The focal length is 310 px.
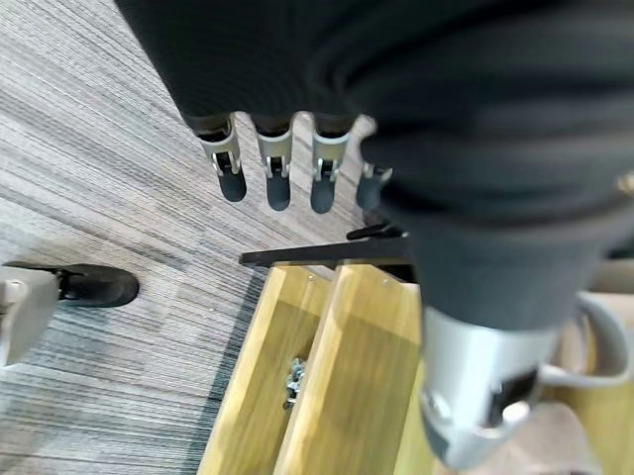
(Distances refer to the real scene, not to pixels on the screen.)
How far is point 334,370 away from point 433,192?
1.148 ft

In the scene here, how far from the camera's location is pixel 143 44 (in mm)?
62

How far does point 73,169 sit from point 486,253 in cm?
59.4

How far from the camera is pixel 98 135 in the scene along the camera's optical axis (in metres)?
0.482

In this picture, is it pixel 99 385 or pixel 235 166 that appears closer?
pixel 235 166

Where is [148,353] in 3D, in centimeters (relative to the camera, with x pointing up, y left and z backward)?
(-15.9, 29.2, -51.0)

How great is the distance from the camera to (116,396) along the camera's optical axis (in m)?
0.486

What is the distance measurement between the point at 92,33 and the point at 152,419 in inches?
24.58

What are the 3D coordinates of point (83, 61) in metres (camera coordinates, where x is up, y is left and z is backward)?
(0.302, 0.376, -0.474)

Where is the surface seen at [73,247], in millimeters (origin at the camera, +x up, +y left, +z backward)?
(14, 377, -463)

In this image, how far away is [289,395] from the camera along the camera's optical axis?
1.692 ft

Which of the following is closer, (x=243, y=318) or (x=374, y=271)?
(x=374, y=271)

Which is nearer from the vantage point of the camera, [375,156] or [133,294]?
[375,156]

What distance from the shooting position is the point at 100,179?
18.96 inches

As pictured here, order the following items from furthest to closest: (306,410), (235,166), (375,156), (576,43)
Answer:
(306,410)
(235,166)
(375,156)
(576,43)

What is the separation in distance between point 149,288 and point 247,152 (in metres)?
0.304

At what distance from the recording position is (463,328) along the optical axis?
0.220 ft

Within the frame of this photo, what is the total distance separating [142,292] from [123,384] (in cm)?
14.6

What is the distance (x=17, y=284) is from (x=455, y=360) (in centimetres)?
38.6

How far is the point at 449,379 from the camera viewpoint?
75 mm

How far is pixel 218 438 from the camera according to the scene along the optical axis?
0.478 metres

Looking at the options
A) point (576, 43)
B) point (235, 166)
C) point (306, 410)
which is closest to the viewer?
point (576, 43)

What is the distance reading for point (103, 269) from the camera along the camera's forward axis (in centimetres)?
47.2
